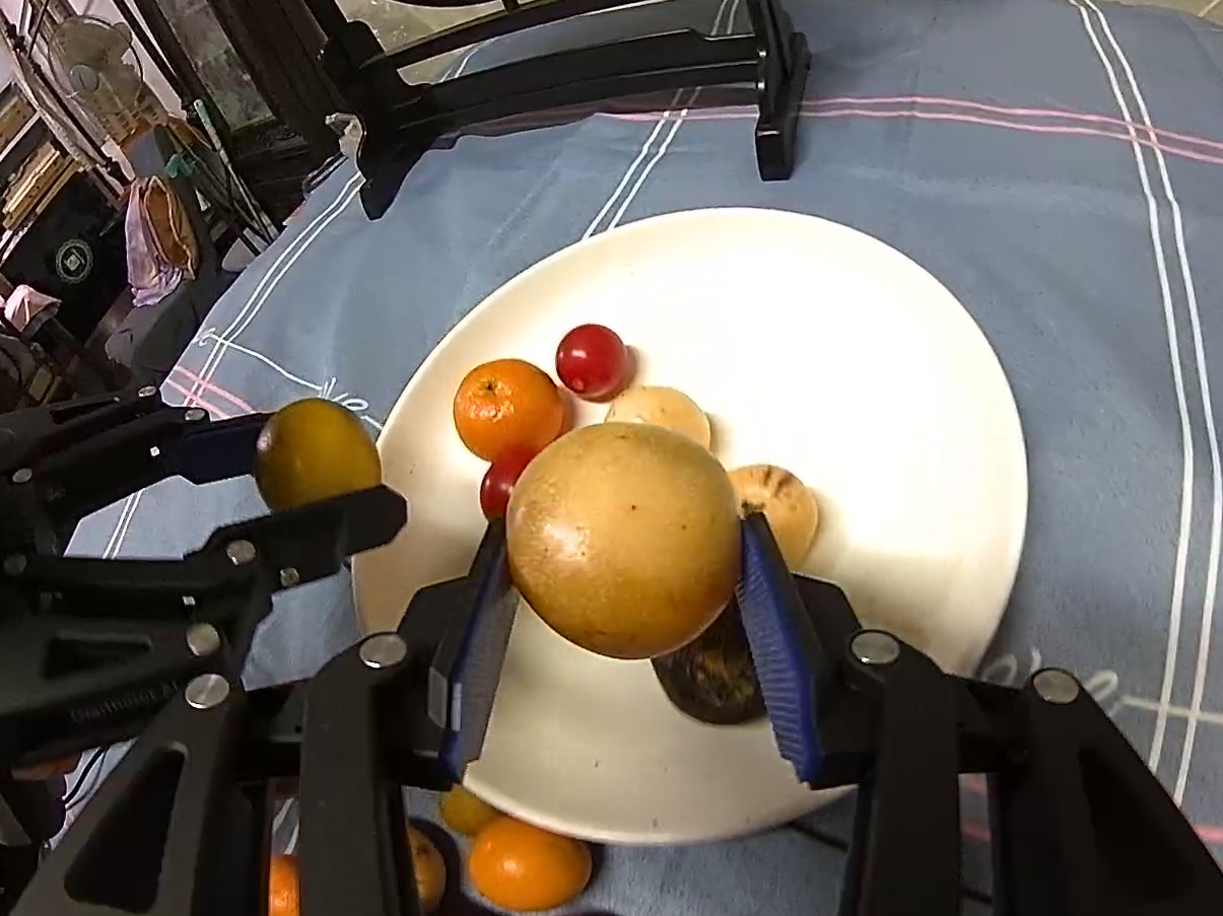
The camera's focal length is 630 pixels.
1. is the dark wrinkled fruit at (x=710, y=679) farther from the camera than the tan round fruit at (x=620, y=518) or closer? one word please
farther
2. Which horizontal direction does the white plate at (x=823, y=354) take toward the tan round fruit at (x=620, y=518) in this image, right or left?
left
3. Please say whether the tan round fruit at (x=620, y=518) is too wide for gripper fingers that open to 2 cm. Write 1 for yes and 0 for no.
1
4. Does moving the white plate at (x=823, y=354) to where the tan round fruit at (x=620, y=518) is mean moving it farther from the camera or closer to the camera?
closer
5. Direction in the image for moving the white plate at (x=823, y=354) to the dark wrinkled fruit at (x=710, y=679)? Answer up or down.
down
